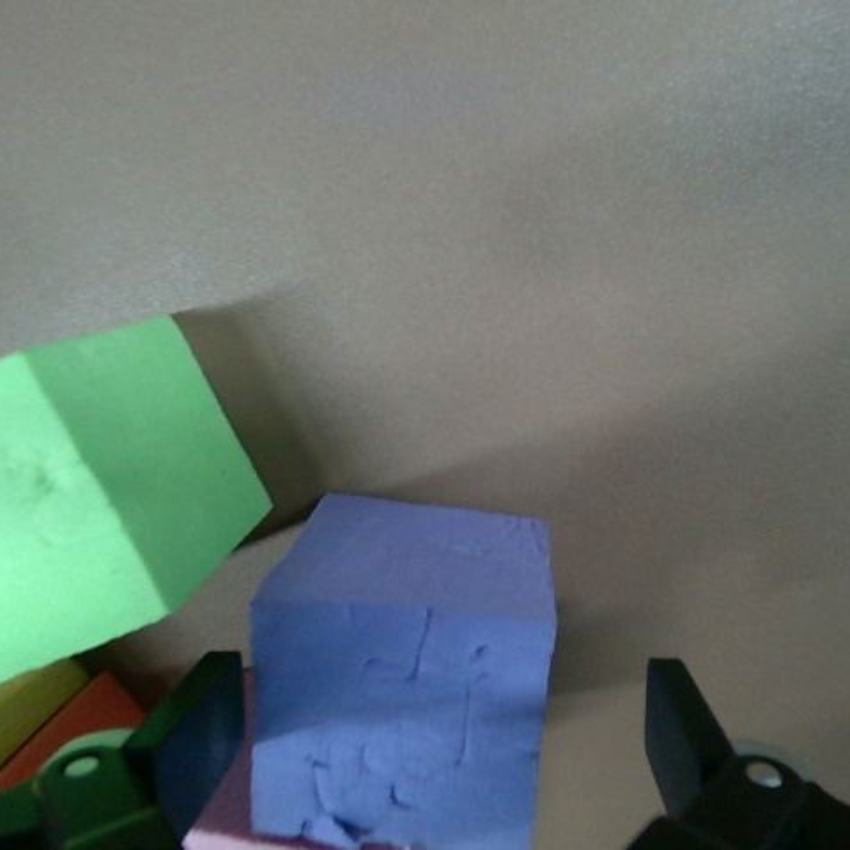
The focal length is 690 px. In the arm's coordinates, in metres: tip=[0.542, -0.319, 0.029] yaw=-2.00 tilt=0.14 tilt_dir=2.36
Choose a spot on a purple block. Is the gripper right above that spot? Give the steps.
Purple block: at (404, 693)
Where the gripper would land: (445, 692)
Offset right in the image: about -0.005 m
Offset up in the image: about 0.015 m
Image right, in the arm's axes = (cos(yaw), sin(yaw)) = (cos(-2.00), sin(-2.00)) = (-0.416, -0.909)
Image up, in the arm's axes = (-sin(yaw), cos(yaw)) = (0.909, -0.416)
Move = offset right * image right + offset up * image up = -0.005 * (-0.416, -0.909) + 0.015 * (0.909, -0.416) = (0.016, -0.002) m
Target = tip + move = (0.542, -0.319) + (0.016, -0.002) = (0.558, -0.321) m
Length of the move = sqrt(0.016^2 + (-0.002)^2) = 0.016 m
Lined up (within 0.02 m)? 0.016 < 0.02, so yes
